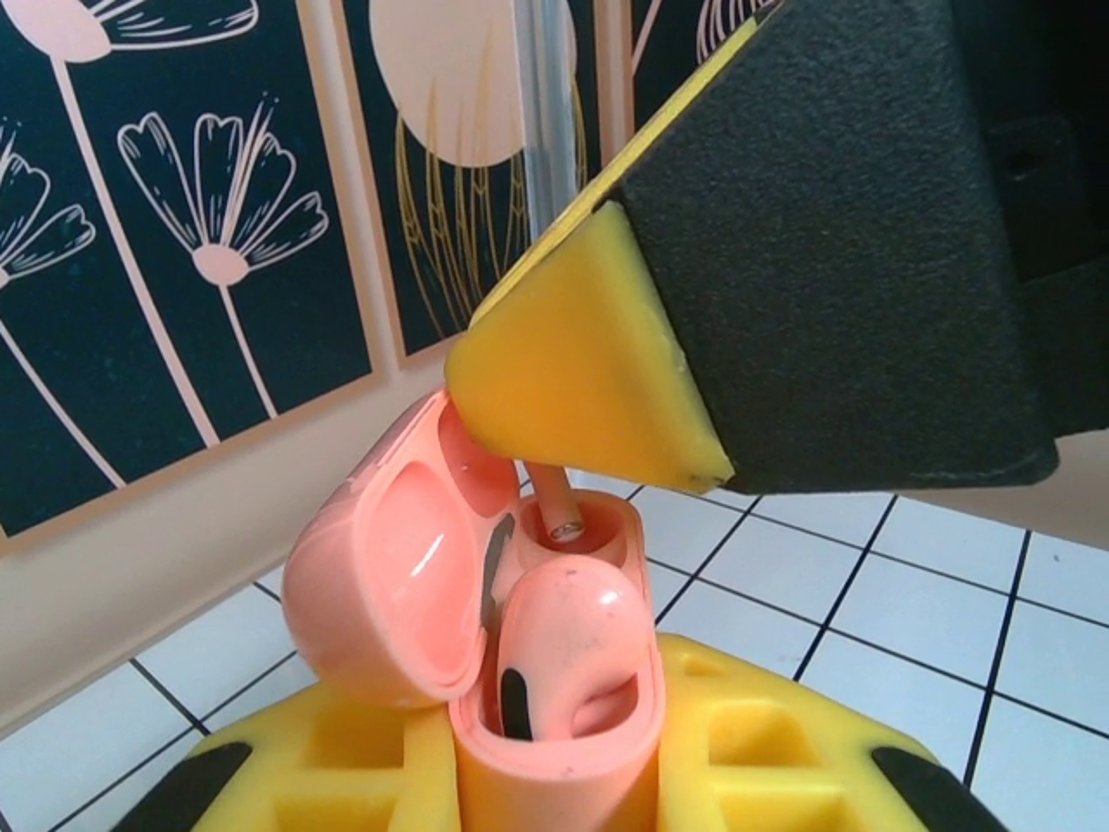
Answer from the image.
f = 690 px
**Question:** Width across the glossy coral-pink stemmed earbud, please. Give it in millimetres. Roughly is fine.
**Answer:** 15

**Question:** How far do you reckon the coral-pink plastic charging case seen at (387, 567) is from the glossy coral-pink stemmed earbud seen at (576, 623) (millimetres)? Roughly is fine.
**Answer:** 19

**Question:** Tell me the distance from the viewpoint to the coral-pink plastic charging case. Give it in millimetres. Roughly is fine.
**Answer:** 65

